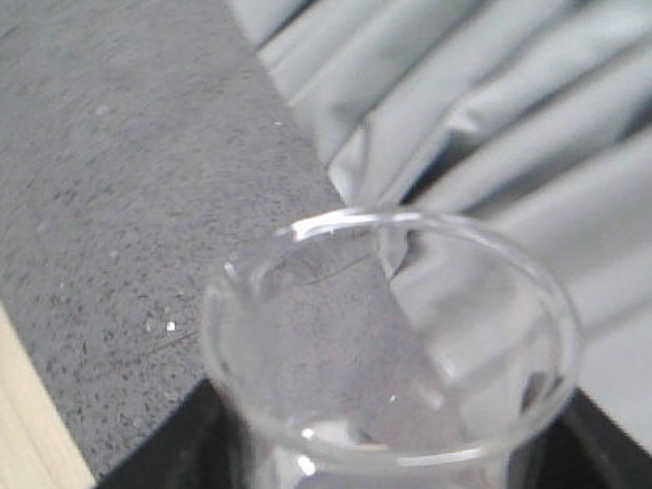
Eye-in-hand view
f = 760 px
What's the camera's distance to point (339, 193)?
63.9 centimetres
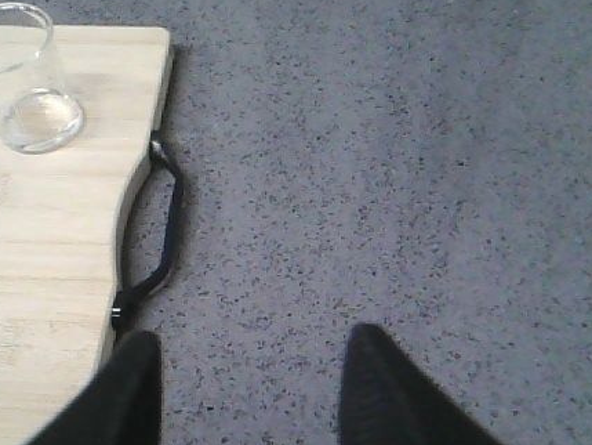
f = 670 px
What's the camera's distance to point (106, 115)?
35.8 centimetres
